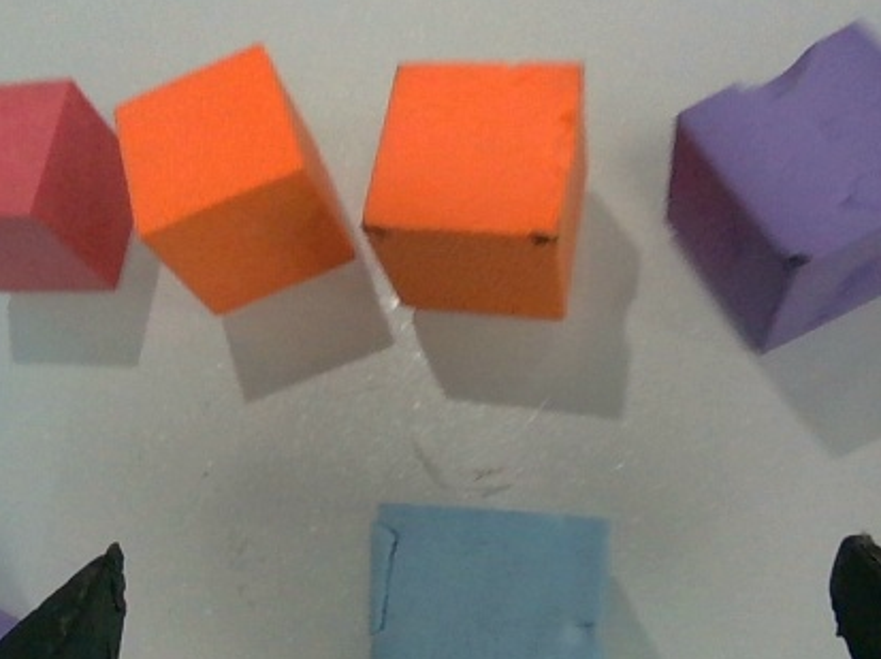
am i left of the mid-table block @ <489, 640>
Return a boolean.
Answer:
True
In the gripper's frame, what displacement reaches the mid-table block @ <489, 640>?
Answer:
Right: 0.8 inches, down: 3.5 inches, forward: 2.7 inches
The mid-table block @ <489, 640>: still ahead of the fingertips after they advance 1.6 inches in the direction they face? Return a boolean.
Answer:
True
